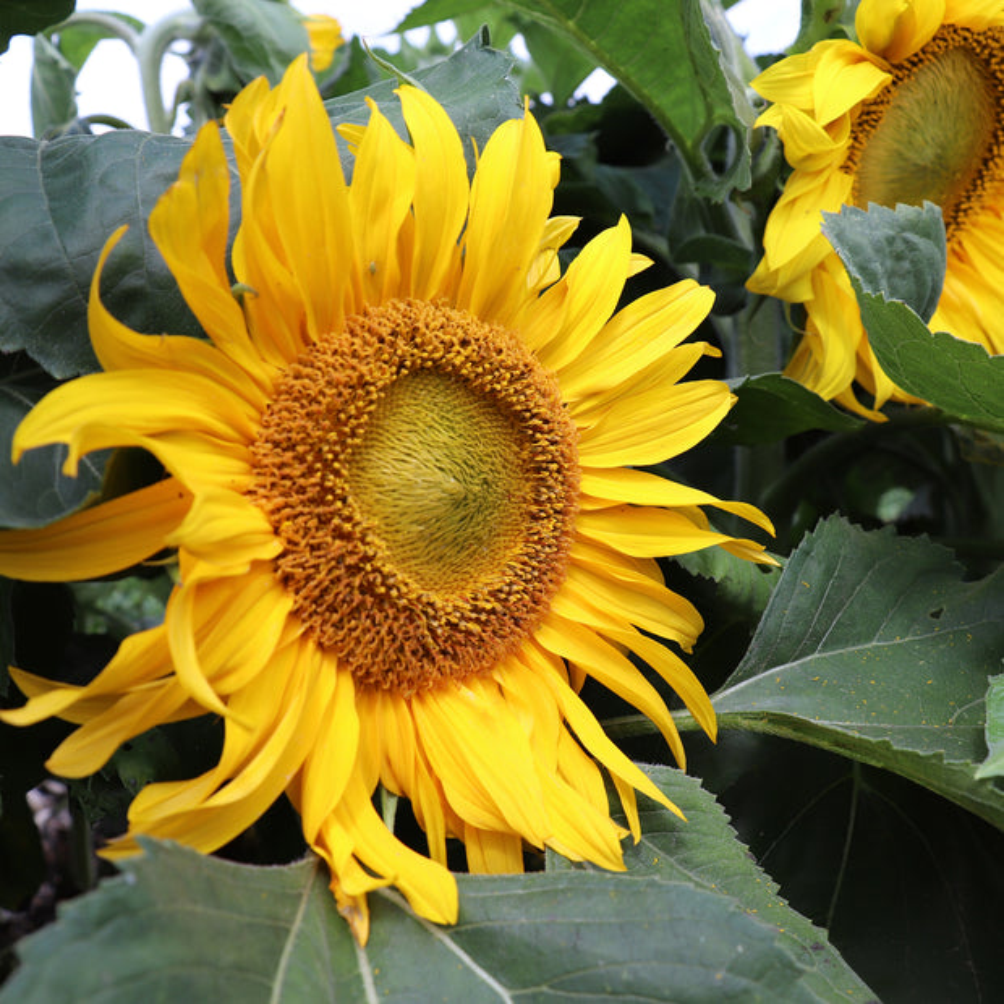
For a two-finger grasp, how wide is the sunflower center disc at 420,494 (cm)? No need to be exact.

10 cm.

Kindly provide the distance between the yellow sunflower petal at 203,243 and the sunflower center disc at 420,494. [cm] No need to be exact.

10 cm.

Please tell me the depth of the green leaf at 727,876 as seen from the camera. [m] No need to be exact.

0.52 m.

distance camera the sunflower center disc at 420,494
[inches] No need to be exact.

20 in.

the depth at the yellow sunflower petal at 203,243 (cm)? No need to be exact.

46 cm.

